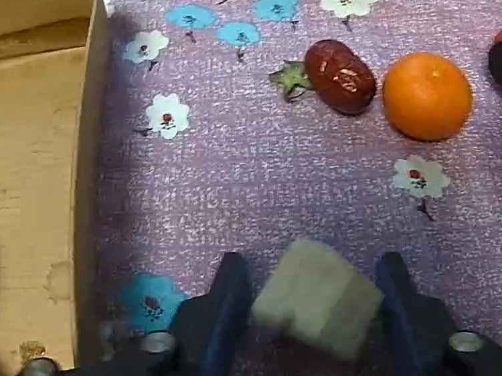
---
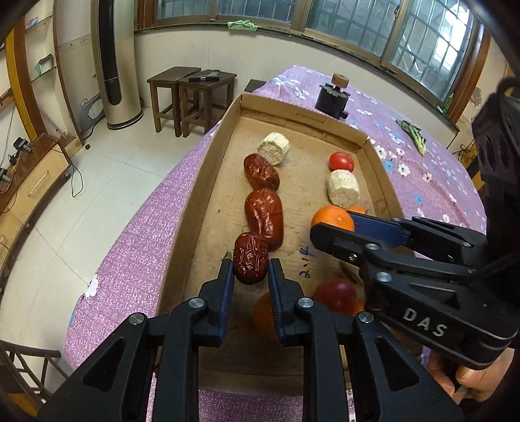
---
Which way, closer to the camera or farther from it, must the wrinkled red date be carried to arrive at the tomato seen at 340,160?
farther
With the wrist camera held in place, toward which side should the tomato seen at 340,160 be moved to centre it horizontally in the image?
left
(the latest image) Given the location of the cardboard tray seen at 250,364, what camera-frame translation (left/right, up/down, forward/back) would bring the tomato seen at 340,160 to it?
4.2 inches to the left, then 6.5 inches down, then 4.3 inches back
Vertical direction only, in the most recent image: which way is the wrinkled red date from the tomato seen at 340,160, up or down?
down
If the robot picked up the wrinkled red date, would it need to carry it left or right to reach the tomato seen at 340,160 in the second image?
right
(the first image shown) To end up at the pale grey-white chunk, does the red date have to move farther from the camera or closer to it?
closer
